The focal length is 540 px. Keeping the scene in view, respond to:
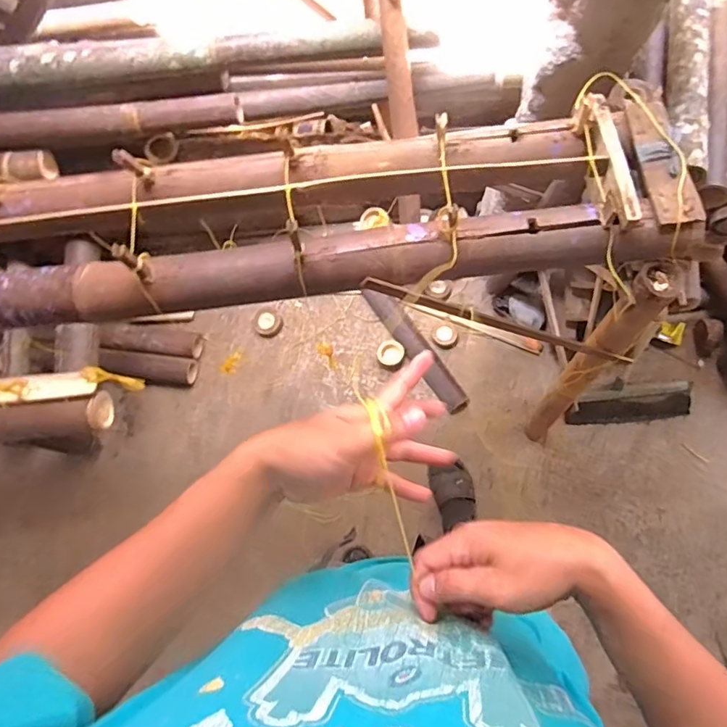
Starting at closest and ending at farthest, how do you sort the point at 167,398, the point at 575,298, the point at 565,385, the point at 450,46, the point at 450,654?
the point at 450,654
the point at 565,385
the point at 575,298
the point at 450,46
the point at 167,398

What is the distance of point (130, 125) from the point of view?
1.208 m

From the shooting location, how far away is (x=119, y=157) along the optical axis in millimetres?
650

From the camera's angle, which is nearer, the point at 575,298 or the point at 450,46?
the point at 575,298

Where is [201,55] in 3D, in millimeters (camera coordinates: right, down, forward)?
(-340, -658, 1177)

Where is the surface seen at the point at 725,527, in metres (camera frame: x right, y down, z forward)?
(1.020, 0.460, 1.431)

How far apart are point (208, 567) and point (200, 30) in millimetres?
1699

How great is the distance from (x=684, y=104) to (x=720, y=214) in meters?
0.192

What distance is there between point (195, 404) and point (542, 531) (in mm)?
1398

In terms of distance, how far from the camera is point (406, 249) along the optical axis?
2.170ft

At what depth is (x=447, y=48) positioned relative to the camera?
1.462 metres

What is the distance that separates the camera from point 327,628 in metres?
0.418

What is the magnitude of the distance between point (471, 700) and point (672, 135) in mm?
673

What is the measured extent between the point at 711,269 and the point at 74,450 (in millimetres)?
1859

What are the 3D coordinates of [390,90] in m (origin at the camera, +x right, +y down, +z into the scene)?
(0.063, -0.604, 1.179)

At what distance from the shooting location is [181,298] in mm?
683

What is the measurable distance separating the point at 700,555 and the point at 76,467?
1778 mm

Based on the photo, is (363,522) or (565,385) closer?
(565,385)

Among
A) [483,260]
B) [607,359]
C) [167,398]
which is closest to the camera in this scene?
[483,260]

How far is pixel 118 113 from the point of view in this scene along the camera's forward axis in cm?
119.0

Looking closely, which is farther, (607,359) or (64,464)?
(64,464)

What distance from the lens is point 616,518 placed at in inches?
56.16

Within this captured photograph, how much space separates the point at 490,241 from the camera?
0.645m
